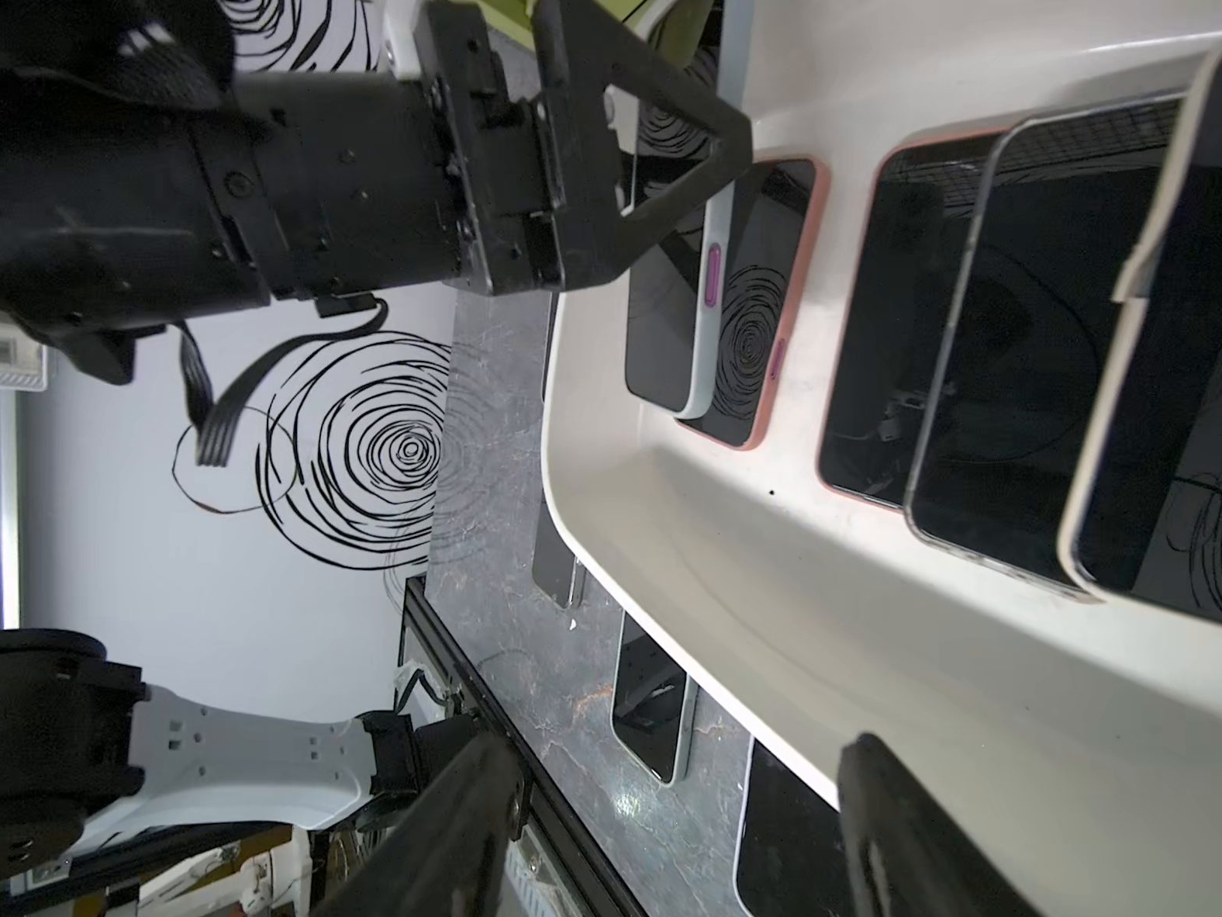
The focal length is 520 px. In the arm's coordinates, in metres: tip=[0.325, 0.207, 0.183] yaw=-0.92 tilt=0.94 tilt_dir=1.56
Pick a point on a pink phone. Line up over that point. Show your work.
Pink phone: pixel (751, 354)
Where the gripper would land: (990, 619)
Offset right in the image ≈ -0.110 m
Offset up in the image ≈ 0.119 m
Image right, in the arm's axes = (cos(yaw), sin(yaw)) = (cos(-0.92), sin(-0.92)) = (0.606, -0.796)
Image up, in the arm's axes = (-sin(yaw), cos(yaw)) = (0.796, 0.606)
Move = offset right × image right + offset up × image up = -0.110 × (0.606, -0.796) + 0.119 × (0.796, 0.606) = (0.028, 0.160) m
Goal = tip + move = (0.325, 0.207) + (0.028, 0.160) = (0.353, 0.367) m
Distance to move = √(0.028² + 0.160²) = 0.162 m
Lined up to begin with (within 0.02 m)? 0.162 ≥ 0.02, so no
